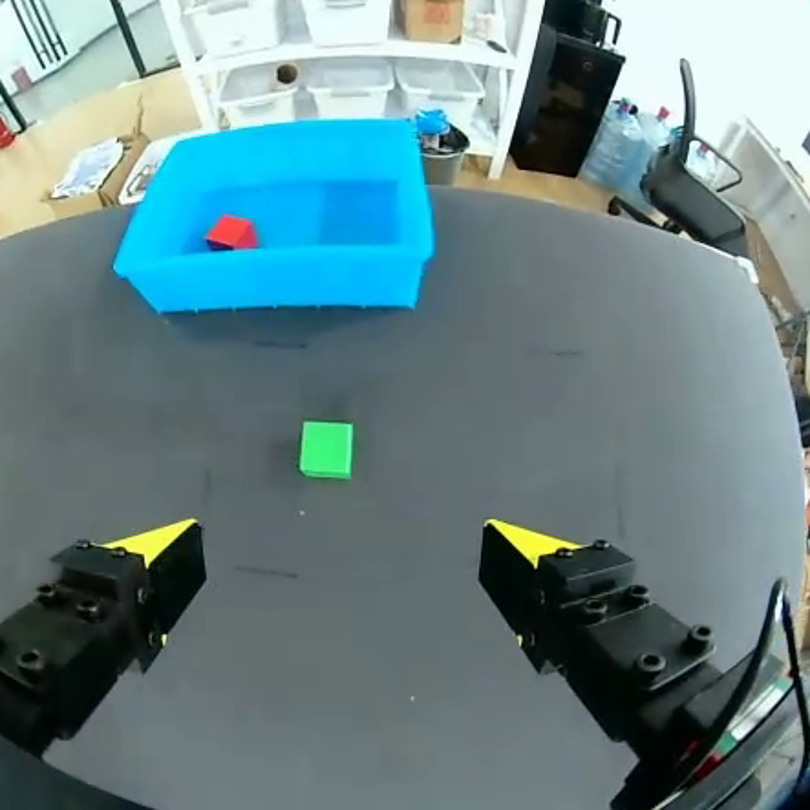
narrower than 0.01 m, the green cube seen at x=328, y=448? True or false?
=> false
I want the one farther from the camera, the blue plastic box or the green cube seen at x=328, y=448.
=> the blue plastic box
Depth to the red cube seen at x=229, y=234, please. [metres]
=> about 0.279 m
